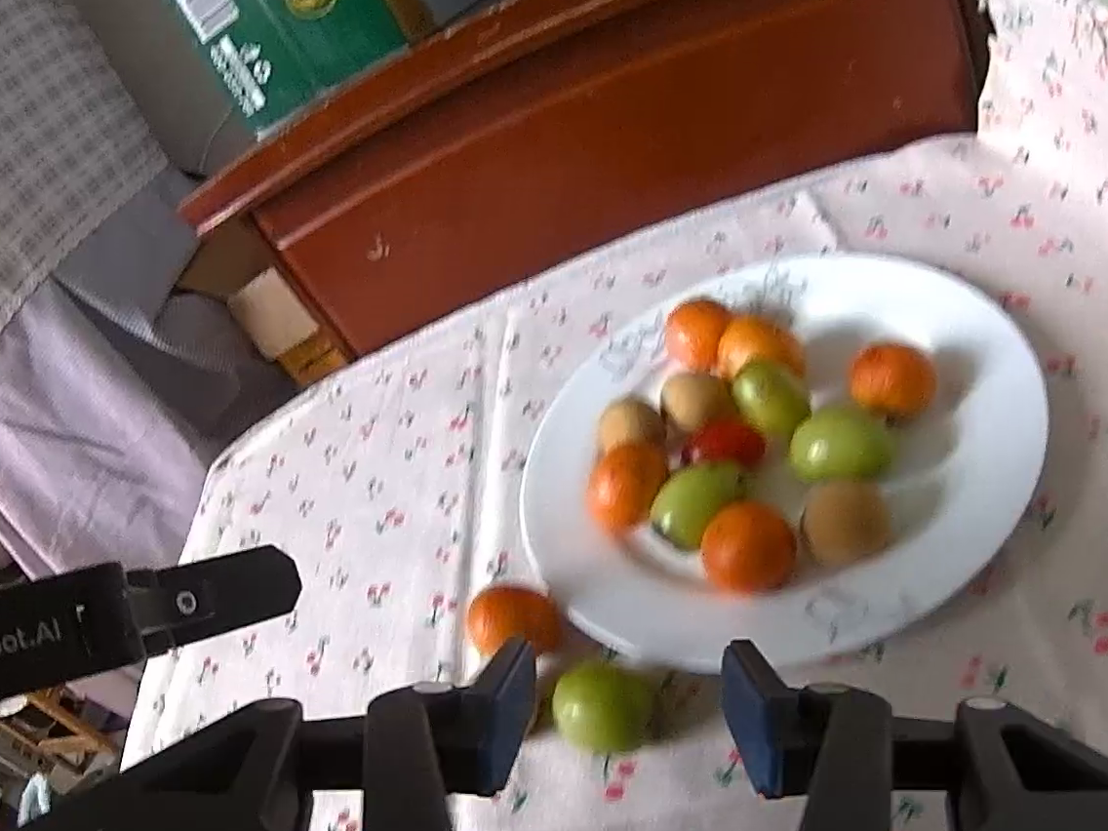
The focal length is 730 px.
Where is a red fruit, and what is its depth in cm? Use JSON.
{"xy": [728, 439], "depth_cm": 25.8}
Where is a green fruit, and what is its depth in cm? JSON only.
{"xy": [694, 492], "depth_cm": 23.8}
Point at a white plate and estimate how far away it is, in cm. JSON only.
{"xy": [971, 456], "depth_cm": 22.3}
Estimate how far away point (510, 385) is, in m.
0.37
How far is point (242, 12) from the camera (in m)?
0.28
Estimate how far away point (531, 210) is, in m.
0.39
